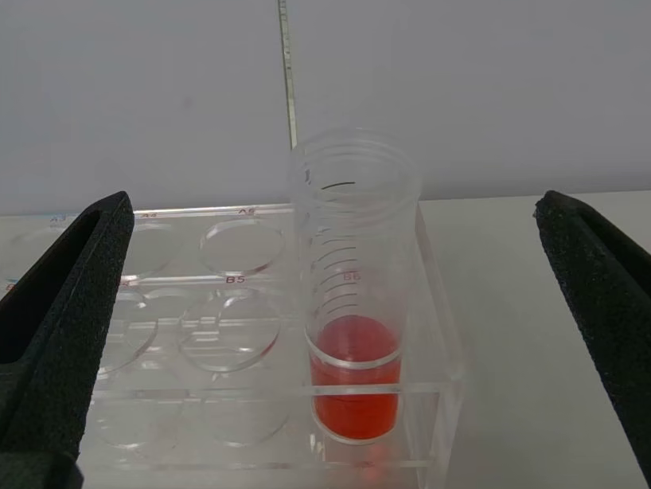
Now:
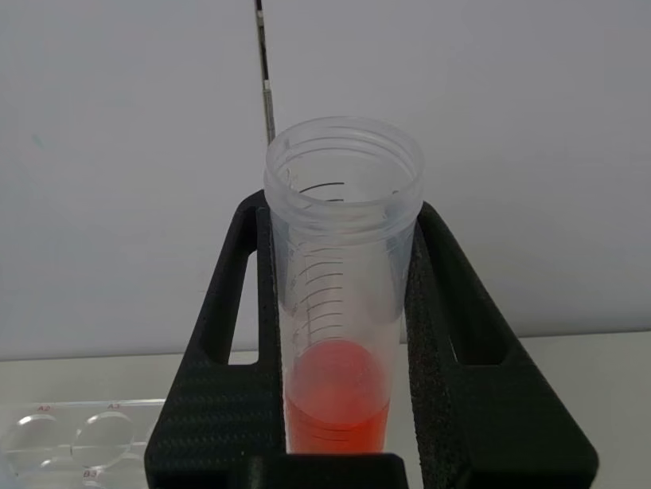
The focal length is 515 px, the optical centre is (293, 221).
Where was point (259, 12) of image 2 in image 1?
out of view
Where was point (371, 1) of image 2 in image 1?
out of view
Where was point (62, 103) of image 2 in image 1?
out of view
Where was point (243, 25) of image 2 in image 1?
out of view
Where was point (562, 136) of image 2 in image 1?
out of view
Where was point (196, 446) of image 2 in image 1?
on the gripper
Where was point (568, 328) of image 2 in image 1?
[635, 191]
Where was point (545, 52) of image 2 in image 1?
out of view
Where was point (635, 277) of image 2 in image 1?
out of view
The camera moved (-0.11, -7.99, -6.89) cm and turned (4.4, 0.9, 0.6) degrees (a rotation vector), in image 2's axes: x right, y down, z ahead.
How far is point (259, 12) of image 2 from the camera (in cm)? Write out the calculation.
Same point in image 1: out of view, so can't triangulate
Depth ≈ 26.1 cm
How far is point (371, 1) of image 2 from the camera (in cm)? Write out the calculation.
Same point in image 1: out of view, so can't triangulate
Depth ≈ 25.5 cm
